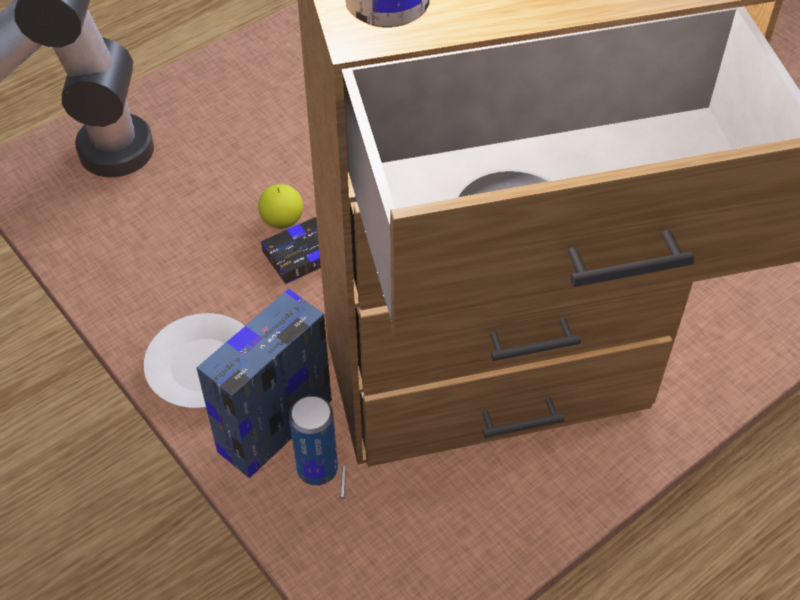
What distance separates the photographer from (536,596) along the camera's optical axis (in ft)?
4.57

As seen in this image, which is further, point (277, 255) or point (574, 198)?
point (277, 255)

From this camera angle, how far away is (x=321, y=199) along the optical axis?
129.3 cm

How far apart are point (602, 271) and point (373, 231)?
205mm

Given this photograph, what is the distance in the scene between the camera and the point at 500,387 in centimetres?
139.4

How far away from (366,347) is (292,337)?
0.14 metres

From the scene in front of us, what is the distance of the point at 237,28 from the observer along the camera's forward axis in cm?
308.8

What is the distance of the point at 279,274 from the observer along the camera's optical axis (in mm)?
1669

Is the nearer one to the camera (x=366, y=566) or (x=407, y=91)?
(x=407, y=91)

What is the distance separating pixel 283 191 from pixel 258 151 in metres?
0.17

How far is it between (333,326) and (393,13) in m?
0.56

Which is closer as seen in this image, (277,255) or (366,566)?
(366,566)

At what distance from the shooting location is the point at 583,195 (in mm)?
894

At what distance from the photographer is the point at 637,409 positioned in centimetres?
151.7

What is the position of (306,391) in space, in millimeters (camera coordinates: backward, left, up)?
(-1464, 118, -116)

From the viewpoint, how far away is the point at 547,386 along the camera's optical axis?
141.8 centimetres

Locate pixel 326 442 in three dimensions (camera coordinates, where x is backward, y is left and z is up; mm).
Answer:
(-1388, 88, -171)
